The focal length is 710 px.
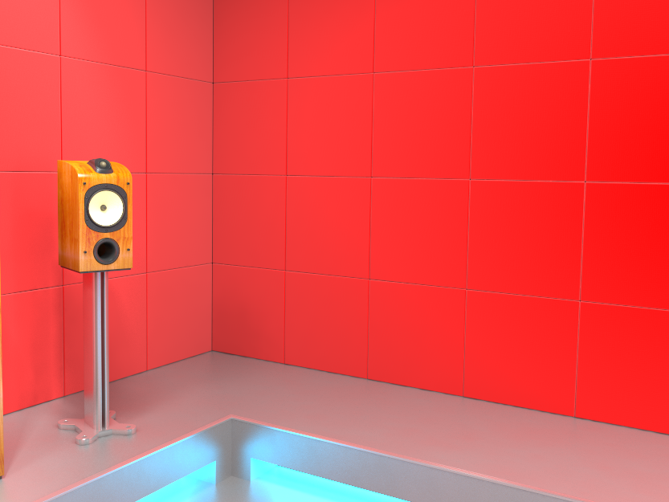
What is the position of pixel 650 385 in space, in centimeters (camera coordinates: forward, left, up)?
(288, -127, -54)

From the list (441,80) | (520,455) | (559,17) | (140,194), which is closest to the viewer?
(520,455)

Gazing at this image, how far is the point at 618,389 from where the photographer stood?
2.95m

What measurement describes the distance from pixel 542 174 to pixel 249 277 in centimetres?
167

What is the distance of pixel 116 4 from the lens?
328 centimetres

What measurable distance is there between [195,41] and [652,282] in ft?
8.30

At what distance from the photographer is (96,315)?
8.86ft

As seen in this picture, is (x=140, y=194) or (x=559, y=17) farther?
(x=140, y=194)

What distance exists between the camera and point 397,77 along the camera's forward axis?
10.9 ft

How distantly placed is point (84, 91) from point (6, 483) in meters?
1.69

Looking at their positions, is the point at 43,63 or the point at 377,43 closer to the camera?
the point at 43,63

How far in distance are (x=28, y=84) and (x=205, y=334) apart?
1667 mm

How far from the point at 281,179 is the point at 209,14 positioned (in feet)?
3.29

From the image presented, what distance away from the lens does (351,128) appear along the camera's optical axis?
348cm

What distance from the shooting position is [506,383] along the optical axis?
3.19 m

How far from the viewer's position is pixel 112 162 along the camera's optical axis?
2769 mm

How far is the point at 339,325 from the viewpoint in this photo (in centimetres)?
361

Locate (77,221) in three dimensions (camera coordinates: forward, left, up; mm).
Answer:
(2583, 932, 108)

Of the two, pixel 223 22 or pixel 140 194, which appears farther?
pixel 223 22

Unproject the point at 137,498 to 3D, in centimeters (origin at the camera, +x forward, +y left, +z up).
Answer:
(255, 70, -87)

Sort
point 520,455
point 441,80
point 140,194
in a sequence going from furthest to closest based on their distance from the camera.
1. point 140,194
2. point 441,80
3. point 520,455

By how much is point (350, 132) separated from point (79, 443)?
72.7 inches

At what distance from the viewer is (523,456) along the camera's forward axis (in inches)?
103
